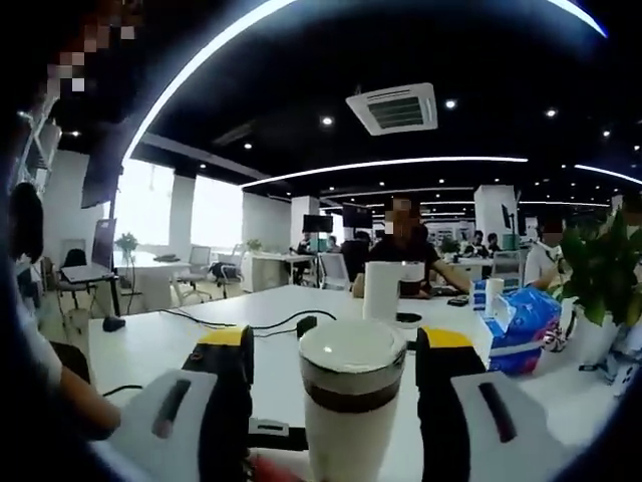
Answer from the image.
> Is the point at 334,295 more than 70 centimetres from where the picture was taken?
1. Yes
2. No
1.
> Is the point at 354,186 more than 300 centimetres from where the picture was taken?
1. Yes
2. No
1.
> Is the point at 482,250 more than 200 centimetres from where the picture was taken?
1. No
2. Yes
2.
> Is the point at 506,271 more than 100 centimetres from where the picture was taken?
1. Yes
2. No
1.
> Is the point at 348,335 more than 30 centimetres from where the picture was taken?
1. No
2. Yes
1.
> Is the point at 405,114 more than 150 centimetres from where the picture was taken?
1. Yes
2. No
1.
